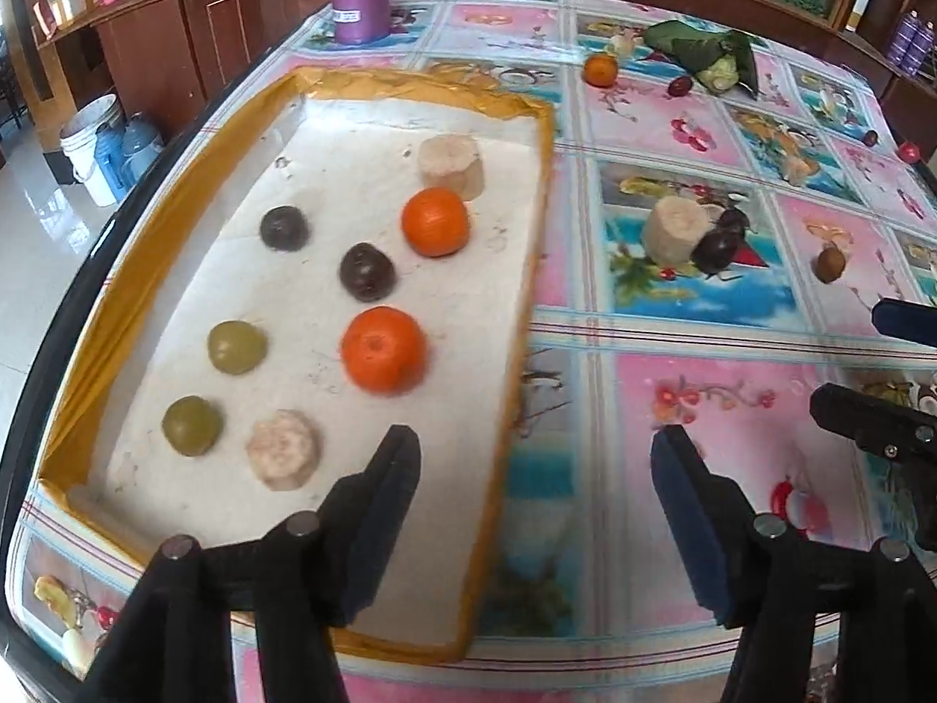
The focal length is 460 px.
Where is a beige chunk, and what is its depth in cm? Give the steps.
Pixel: (447, 158)
Endpoints: (418, 167), (483, 167)
Size in the image = 483 − 418 = 65 px
True size ≈ 3.5 cm
Depth = focal length × true size ÷ size in the image = 460 × 3.5 ÷ 65 = 24.8 cm
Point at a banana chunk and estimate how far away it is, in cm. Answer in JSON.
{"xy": [281, 451], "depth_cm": 14.8}
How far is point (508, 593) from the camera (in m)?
0.14
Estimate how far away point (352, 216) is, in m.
0.24
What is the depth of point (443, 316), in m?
0.21
